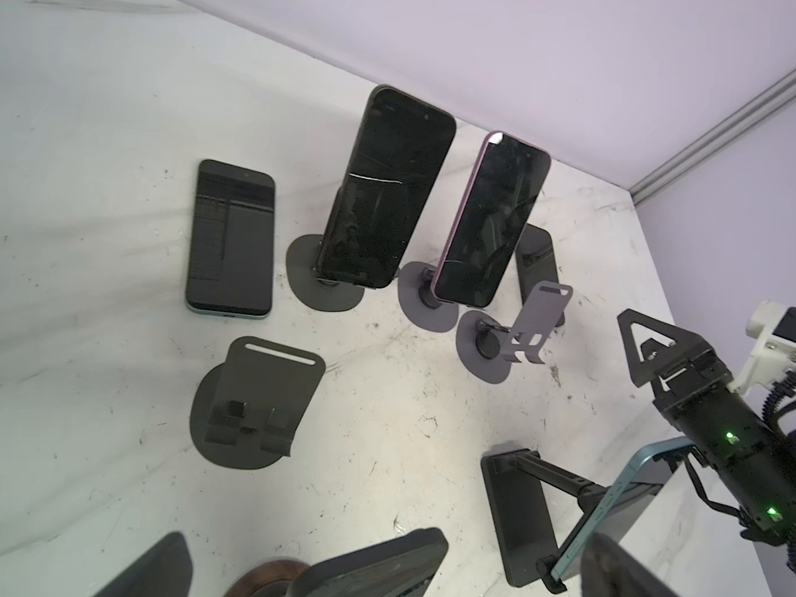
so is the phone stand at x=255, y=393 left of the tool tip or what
yes
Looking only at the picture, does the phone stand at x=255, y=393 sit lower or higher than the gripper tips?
higher
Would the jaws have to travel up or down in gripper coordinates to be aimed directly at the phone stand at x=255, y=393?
down
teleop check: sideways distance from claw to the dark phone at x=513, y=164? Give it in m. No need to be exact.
right: 0.11 m
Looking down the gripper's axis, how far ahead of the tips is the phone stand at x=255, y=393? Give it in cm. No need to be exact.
around 15 cm
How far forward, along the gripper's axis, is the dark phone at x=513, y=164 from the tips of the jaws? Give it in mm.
around 306 mm
